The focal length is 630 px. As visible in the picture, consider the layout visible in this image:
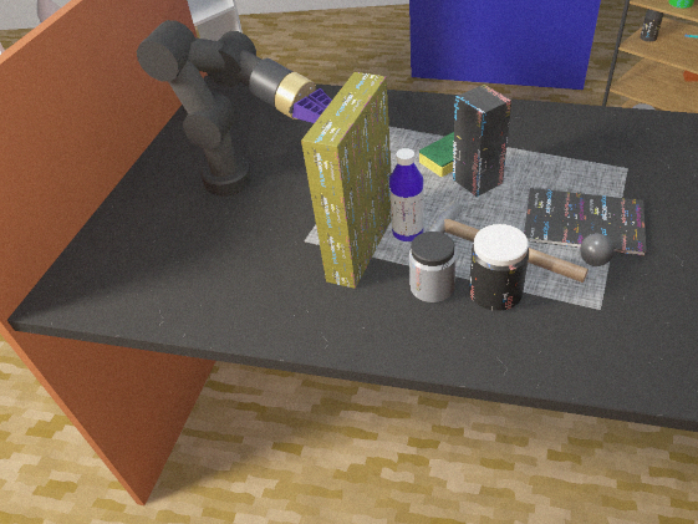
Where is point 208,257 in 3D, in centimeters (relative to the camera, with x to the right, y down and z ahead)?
(-25.2, -0.8, 116.5)

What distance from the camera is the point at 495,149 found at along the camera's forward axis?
116.7 centimetres

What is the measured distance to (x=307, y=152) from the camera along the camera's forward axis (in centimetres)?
90.3

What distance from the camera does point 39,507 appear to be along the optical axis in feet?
5.282

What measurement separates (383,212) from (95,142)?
0.581 meters

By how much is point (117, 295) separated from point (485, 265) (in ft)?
2.065

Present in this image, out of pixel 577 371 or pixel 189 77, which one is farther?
pixel 189 77

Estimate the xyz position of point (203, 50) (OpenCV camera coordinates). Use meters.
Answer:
(-0.253, -0.372, 1.154)

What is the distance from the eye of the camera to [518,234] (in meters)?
0.961

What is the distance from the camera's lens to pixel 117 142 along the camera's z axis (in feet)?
4.385

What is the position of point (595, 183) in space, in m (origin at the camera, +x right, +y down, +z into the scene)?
(0.490, -0.157, 1.216)

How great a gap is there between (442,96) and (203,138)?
592 mm

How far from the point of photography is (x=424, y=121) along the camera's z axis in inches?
56.06

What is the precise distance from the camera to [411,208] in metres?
1.091

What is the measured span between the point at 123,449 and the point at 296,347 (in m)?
0.703

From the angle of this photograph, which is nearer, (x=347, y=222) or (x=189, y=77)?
(x=347, y=222)

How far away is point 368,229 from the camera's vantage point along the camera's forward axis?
107.6 cm

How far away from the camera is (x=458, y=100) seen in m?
1.131

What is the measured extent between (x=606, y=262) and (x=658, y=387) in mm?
241

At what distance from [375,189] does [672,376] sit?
55.2 centimetres
